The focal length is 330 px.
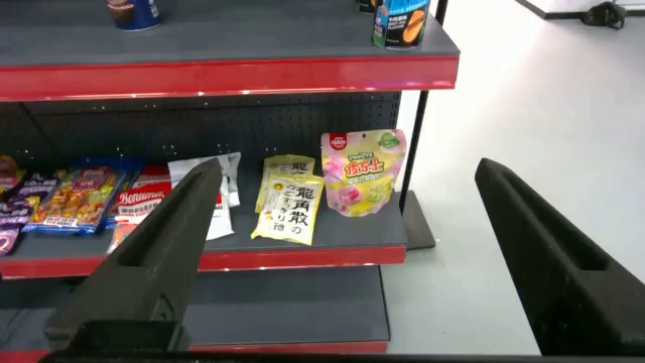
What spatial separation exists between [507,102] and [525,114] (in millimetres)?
135

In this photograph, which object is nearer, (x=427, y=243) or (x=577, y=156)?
(x=427, y=243)

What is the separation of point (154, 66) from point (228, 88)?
3.64 inches

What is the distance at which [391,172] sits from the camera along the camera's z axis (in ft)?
2.40

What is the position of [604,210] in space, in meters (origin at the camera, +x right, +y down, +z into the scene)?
(1.312, 0.119, 1.574)

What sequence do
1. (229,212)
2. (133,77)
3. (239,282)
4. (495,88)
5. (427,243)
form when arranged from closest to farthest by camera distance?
(133,77), (229,212), (239,282), (427,243), (495,88)

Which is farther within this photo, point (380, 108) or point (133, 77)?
point (380, 108)

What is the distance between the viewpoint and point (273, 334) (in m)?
1.01

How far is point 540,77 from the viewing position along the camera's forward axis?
2.25 metres

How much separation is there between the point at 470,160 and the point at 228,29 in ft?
5.06

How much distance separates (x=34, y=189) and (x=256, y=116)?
59.2 centimetres

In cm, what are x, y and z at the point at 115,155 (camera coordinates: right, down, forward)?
(-57.2, -7.9, 89.6)

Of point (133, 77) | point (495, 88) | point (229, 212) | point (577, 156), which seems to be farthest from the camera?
point (495, 88)

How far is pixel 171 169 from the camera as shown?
2.627ft

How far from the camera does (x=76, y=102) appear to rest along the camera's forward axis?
2.554ft

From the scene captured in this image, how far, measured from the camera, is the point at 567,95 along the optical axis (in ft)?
7.01

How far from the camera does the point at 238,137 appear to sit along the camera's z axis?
87.7cm

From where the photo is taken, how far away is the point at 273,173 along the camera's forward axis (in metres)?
0.85

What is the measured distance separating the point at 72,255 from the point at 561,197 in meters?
1.93

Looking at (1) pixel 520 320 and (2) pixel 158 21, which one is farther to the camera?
(1) pixel 520 320

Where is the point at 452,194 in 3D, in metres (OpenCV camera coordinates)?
(0.603, 0.046, 1.583)

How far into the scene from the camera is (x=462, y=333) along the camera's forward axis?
45.55 inches

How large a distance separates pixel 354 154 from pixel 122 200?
54.5 centimetres
